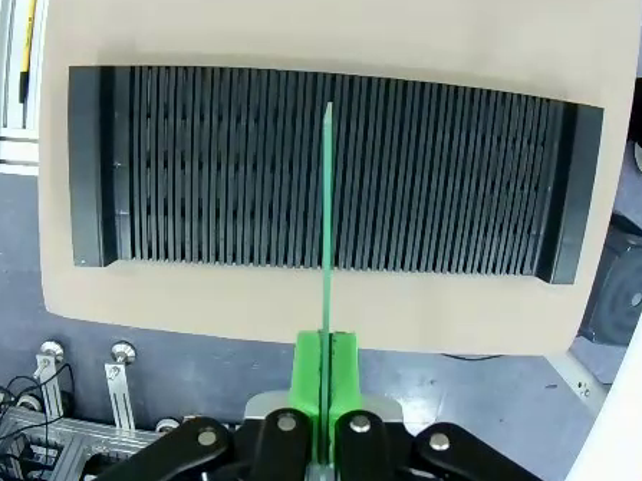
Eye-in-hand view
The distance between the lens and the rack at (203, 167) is 17.3 inches.
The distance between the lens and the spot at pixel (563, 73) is 18.1 inches.
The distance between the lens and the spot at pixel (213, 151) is 17.2 inches.
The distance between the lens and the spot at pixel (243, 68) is 16.5 inches.
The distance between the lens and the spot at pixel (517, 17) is 17.3 inches.
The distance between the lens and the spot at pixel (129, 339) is 57.6 inches.
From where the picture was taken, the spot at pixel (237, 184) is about 17.7 inches away.
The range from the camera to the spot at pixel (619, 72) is 18.2 inches.
